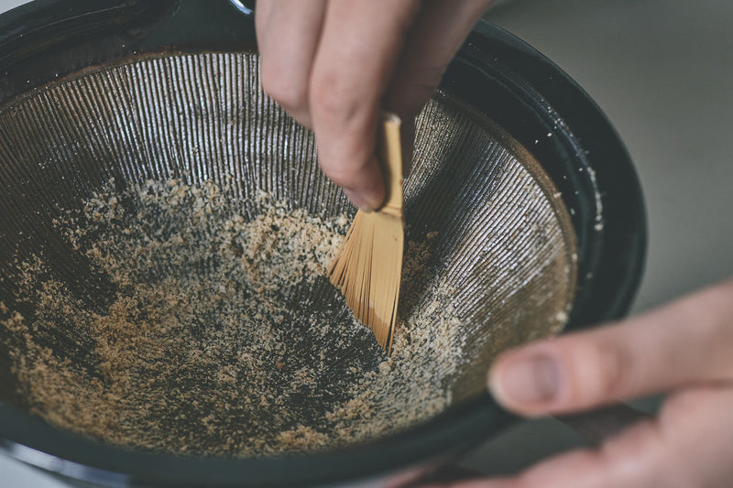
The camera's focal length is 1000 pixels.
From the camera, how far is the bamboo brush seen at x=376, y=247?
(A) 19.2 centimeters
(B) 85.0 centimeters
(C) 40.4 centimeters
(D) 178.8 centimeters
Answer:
C
